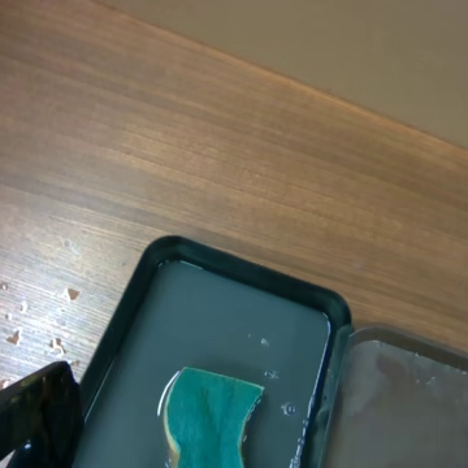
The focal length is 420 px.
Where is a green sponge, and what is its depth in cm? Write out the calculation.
Location: (209, 398)
Endpoints: (165, 412), (244, 433)
Size in the image = sqrt((244 - 165)^2 + (433 - 412)^2) = 82 px
True size: about 6.5 cm
Distance from the camera = focal length * true size / size in the image = 420 * 6.5 / 82 = 33.3 cm
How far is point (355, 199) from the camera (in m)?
0.474
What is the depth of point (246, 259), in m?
0.415
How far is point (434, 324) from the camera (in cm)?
42.5
